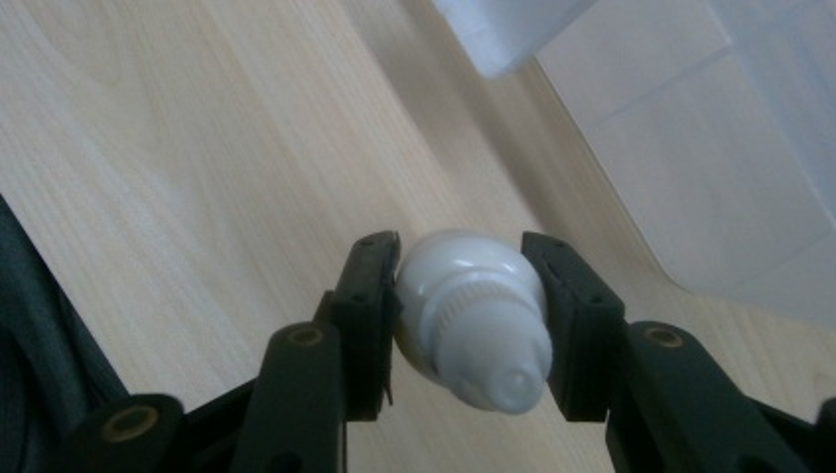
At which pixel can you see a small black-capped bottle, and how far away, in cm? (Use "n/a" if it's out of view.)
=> n/a
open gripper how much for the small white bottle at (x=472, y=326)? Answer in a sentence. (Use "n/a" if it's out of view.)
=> The physical width of the small white bottle at (x=472, y=326) comes out to 2.8cm.
